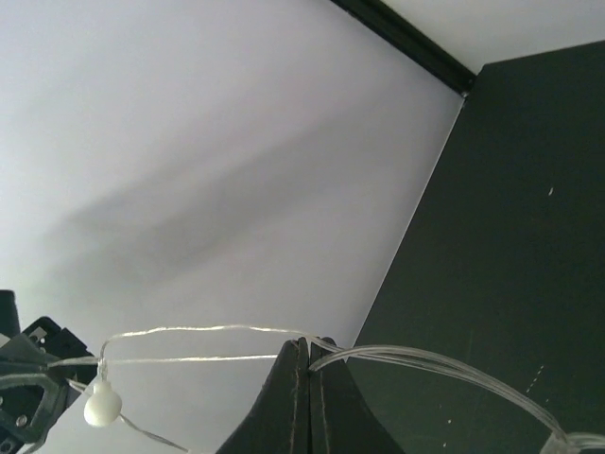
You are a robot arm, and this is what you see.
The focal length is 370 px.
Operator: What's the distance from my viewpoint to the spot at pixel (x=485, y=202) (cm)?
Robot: 47.4 cm
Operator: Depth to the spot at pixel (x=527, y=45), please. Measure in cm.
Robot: 47.8 cm
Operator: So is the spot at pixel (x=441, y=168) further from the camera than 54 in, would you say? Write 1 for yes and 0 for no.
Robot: 0
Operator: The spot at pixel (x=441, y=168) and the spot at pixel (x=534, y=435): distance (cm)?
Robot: 36.3 cm
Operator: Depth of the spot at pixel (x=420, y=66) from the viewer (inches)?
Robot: 23.4 in
